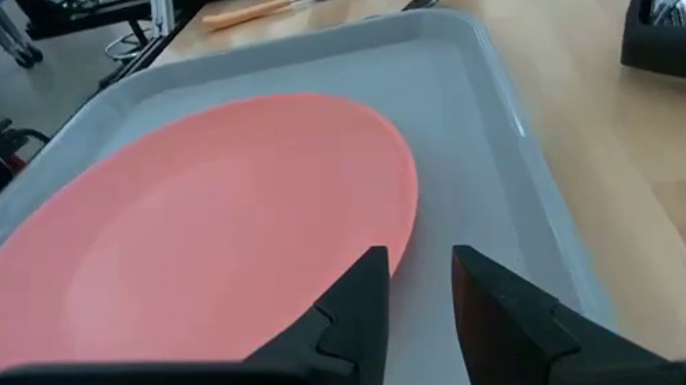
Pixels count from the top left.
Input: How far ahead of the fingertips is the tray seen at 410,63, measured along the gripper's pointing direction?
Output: 29.4 centimetres
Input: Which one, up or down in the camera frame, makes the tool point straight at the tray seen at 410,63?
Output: Up
